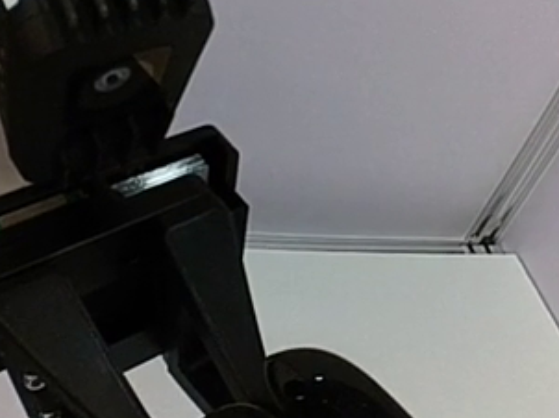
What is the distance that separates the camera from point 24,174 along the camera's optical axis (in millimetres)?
128

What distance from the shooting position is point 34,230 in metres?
0.151

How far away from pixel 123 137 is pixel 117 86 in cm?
2.0

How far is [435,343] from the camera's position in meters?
0.683

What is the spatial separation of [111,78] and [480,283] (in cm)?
73.5

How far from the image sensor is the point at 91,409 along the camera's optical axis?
13.0cm

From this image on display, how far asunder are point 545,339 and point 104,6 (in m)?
0.757

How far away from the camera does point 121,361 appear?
0.188 metres

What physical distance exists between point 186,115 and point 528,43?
397mm

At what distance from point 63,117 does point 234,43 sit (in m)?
0.513

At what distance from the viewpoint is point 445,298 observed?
741 millimetres

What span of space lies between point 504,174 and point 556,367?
0.275 meters

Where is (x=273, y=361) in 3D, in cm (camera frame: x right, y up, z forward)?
(-0.2, -3.2, 13.1)

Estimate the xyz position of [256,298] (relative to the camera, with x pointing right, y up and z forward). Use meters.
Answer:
(-0.025, -0.095, 0.666)

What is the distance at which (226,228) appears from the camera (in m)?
0.162

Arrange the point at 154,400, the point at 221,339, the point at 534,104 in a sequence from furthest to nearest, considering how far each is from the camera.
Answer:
the point at 534,104 → the point at 154,400 → the point at 221,339

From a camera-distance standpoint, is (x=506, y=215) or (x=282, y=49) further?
(x=506, y=215)

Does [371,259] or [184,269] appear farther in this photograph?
[371,259]

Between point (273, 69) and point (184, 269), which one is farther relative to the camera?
point (273, 69)

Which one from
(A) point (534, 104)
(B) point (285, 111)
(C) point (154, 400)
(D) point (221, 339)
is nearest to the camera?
(D) point (221, 339)

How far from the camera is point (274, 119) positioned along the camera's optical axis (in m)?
0.680

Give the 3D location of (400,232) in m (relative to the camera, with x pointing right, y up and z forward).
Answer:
(0.166, -0.033, 0.860)

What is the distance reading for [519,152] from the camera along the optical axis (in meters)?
0.799
